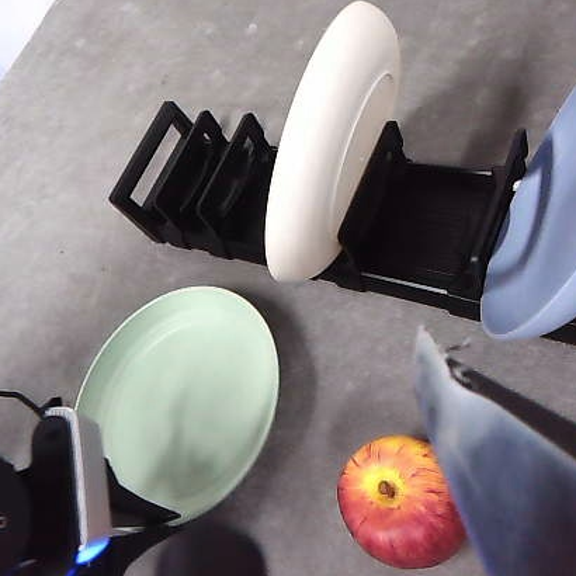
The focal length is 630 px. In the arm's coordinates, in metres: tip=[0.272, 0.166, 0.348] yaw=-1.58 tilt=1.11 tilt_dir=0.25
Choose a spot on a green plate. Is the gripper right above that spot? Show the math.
Green plate: pixel (180, 396)
Going straight down, the gripper lands: below the image
Error right in the image ≈ -0.182 m
Error up in the image ≈ 0.166 m
Image right, in the arm's axes = (cos(yaw), sin(yaw)) = (cos(-1.58), sin(-1.58)) = (-0.009, -1.000)
Image up, in the arm's axes = (-sin(yaw), cos(yaw)) = (1.000, -0.009)
Move = error right * image right + error up * image up = -0.182 * (-0.009, -1.000) + 0.166 * (1.000, -0.009) = (0.168, 0.181) m
New position = tip + move = (0.272, 0.166) + (0.168, 0.181) = (0.440, 0.347) m
Distance to move = sqrt(0.168^2 + 0.181^2) = 0.247 m
Lined up (within 0.02 m)? 0.247 >= 0.02, so no
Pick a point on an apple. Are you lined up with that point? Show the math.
Apple: pixel (401, 517)
Going straight down, the gripper lands: below the image
Error right in the image ≈ -0.010 m
Error up in the image ≈ 0.037 m
Image right, in the arm's axes = (cos(yaw), sin(yaw)) = (cos(-1.58), sin(-1.58)) = (-0.009, -1.000)
Image up, in the arm's axes = (-sin(yaw), cos(yaw)) = (1.000, -0.009)
Move = error right * image right + error up * image up = -0.010 * (-0.009, -1.000) + 0.037 * (1.000, -0.009) = (0.037, 0.010) m
New position = tip + move = (0.272, 0.166) + (0.037, 0.010) = (0.309, 0.176) m
Distance to move = sqrt(0.037^2 + 0.010^2) = 0.038 m
Lined up (within 0.02 m)? 0.038 >= 0.02, so no
